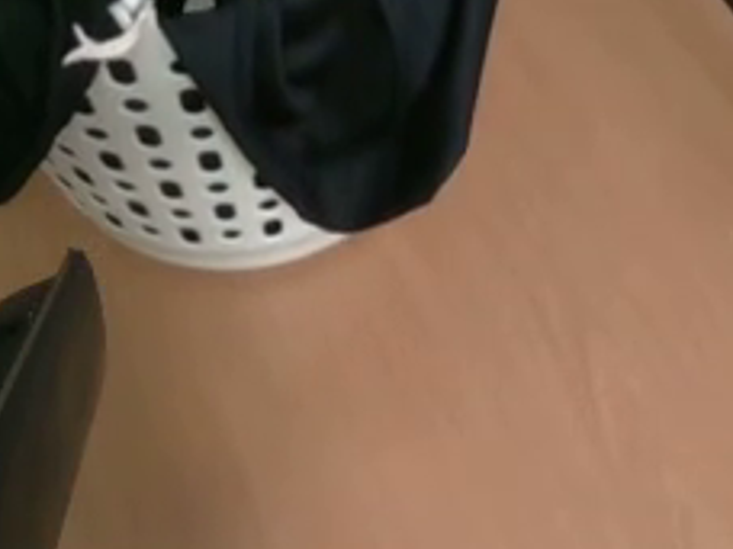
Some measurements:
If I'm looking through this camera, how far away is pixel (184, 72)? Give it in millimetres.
around 605 mm
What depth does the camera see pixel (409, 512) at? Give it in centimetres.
around 75.6 cm
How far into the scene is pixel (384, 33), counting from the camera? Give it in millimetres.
around 591 mm
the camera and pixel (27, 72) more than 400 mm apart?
yes
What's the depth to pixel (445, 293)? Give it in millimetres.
around 843 mm
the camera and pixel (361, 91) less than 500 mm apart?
no
